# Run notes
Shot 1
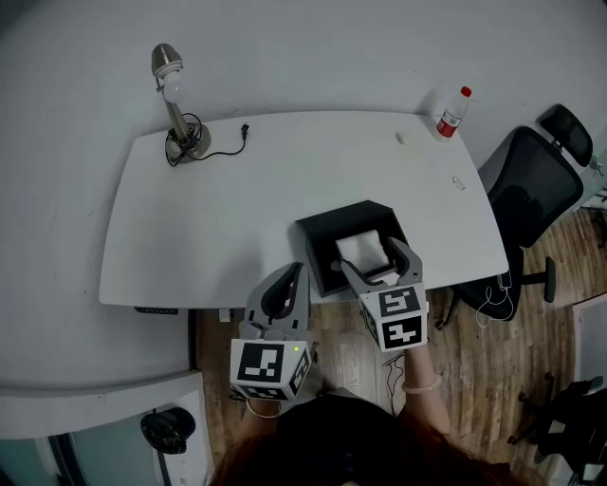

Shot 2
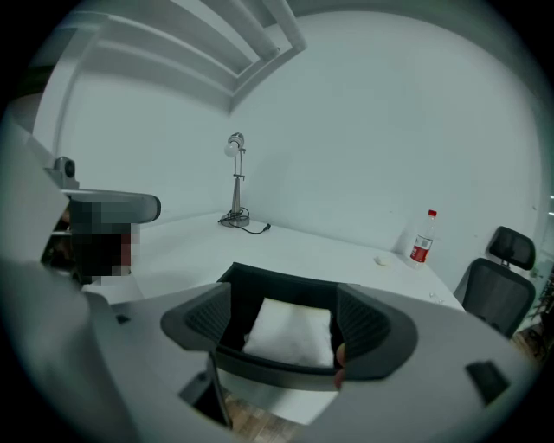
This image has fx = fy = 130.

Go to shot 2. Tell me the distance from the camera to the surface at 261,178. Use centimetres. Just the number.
72.1
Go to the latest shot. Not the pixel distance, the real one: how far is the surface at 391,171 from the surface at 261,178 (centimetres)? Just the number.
64.5
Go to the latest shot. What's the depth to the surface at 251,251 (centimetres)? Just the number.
43.2
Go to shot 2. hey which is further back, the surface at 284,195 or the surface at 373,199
surface at 284,195
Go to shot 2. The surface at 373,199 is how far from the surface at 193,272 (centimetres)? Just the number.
70.2
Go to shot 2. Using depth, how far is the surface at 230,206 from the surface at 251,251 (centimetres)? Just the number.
53.2
